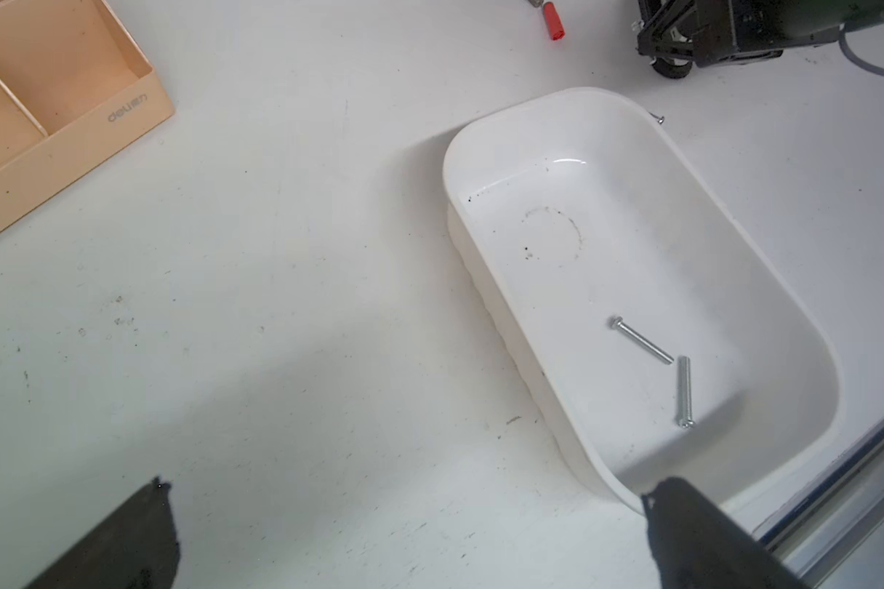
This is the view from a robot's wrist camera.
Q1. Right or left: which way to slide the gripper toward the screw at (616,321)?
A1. Right.

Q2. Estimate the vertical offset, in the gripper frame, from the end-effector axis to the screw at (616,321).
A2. Down: 118 mm.

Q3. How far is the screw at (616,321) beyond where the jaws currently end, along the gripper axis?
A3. 209 mm.

